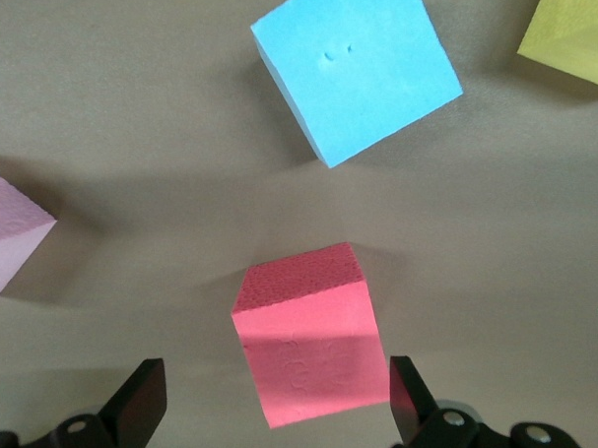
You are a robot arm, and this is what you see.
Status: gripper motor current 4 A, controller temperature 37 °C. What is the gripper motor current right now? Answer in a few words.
It is 4 A.
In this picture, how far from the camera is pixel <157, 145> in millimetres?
About 202 millimetres.
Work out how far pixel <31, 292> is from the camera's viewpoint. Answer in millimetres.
About 219 millimetres.
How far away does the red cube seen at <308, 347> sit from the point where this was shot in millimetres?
167 millimetres or so.
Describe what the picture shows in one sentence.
Four coloured foam-like blocks sit spread out on a plain grey-brown surface, with the two dark fingers of a gripper reaching in from the bottom.
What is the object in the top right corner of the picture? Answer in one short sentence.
It is a yellow-green block, only partly in view.
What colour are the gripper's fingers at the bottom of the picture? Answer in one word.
Black
